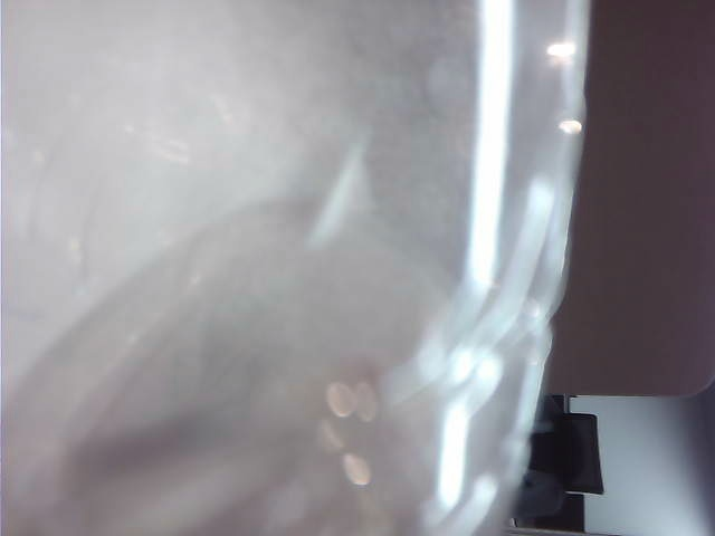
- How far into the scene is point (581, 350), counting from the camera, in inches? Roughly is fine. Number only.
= 20
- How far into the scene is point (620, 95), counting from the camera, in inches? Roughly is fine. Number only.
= 17
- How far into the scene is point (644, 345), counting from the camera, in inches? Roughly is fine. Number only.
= 20
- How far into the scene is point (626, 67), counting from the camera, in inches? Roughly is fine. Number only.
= 16
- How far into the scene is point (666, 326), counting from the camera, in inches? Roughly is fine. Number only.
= 20
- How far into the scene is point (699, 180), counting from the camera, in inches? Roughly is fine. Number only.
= 18
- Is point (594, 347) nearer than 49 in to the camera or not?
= yes
